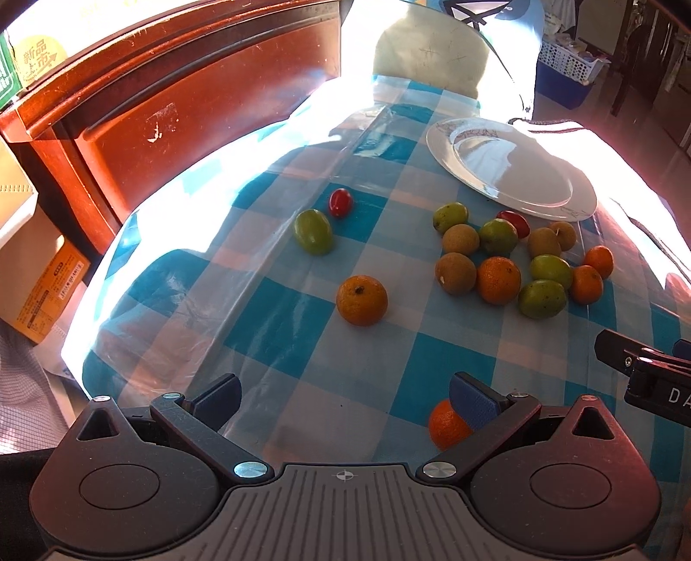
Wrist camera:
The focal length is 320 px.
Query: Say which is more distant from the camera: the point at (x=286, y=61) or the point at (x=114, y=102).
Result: the point at (x=286, y=61)
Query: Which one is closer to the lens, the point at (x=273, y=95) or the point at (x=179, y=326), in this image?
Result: the point at (x=179, y=326)
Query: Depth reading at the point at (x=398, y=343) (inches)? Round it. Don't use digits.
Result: eight inches
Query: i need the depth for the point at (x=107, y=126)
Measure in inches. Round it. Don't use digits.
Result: six inches
